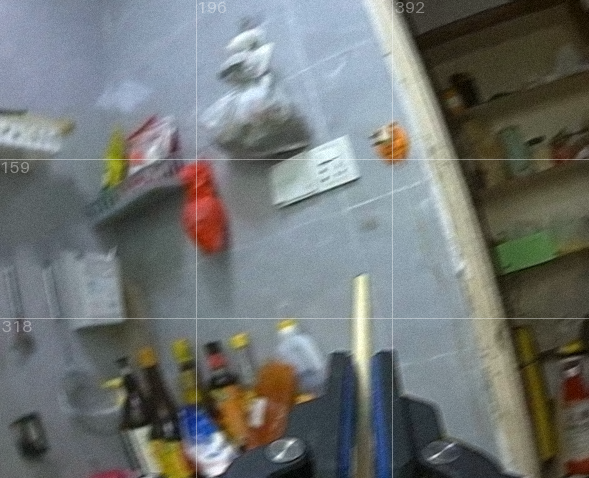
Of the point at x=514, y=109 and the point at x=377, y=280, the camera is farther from the point at x=514, y=109.
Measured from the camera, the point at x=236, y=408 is 83.6 cm away.
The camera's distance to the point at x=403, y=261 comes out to 75.0 cm.
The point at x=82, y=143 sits 102.4 cm from the camera.
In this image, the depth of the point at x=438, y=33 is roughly 189.4 cm.
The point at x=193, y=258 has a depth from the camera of 96.6 cm.
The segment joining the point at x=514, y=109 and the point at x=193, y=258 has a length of 166.5 cm.
